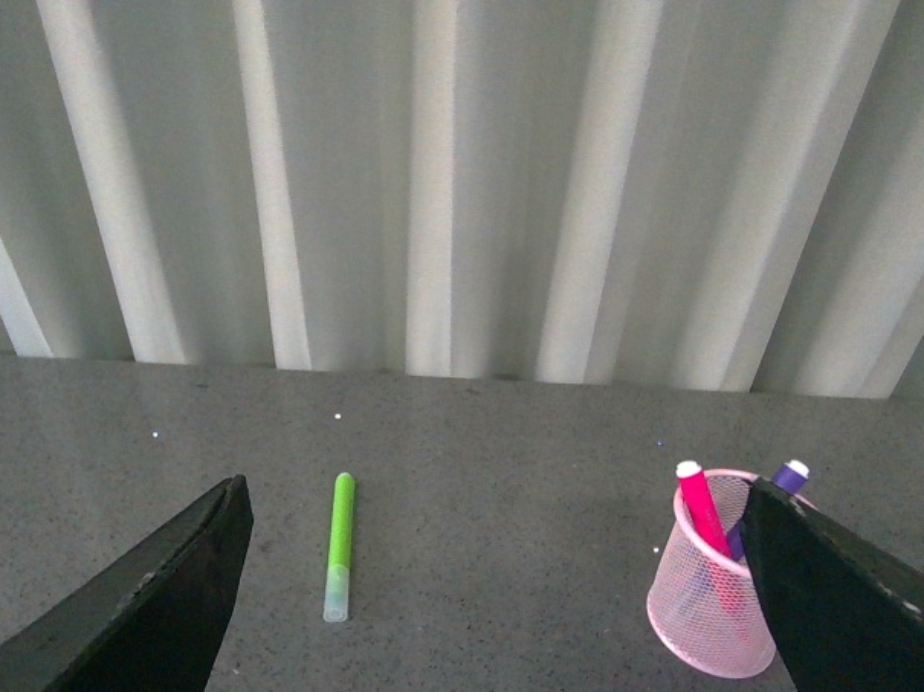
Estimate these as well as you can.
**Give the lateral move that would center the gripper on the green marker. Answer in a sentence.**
It's 3.1 in left.

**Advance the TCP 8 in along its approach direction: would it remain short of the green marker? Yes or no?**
yes

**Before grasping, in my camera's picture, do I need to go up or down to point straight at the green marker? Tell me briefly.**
Down in the wrist-cam view.

